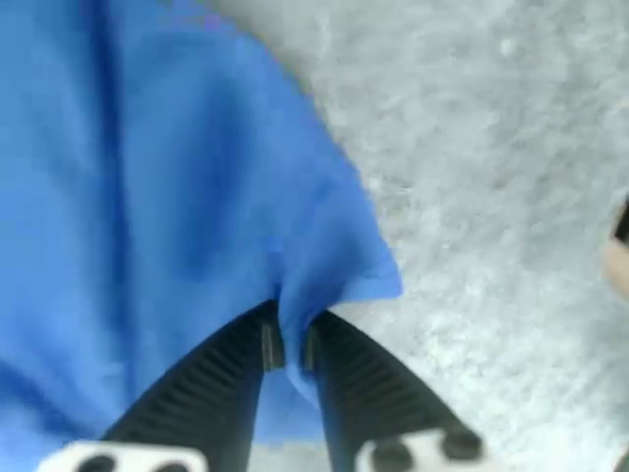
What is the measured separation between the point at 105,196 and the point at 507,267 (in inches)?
4.55

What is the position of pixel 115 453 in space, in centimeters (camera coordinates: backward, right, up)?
(-7.3, -3.2, -3.6)

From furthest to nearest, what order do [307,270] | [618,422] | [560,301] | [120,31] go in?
[618,422] > [560,301] > [307,270] > [120,31]

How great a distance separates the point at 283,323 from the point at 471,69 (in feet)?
0.268

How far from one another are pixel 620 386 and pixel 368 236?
0.116 m

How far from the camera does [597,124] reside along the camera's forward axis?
115 millimetres

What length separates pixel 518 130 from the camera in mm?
115

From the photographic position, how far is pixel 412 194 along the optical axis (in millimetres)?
124

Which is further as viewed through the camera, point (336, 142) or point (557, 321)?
point (557, 321)

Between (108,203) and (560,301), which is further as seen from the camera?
(560,301)

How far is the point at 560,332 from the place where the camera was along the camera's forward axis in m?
0.147

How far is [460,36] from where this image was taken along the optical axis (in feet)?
0.343

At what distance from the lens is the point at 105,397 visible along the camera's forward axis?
0.140 meters

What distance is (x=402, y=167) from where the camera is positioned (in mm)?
120

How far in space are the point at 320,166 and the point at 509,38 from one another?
53mm

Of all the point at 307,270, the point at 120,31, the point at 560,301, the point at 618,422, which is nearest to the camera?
the point at 120,31

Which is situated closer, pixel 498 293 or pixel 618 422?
pixel 498 293

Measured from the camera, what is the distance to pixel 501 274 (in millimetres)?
137

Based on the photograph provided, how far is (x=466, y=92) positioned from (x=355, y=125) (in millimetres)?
28

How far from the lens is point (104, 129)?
105mm

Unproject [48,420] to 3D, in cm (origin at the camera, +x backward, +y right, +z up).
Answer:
(-14.4, -8.5, -6.0)

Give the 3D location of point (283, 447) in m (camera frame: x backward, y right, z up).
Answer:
(-0.170, -0.011, -0.080)

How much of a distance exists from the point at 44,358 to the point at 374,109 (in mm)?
120
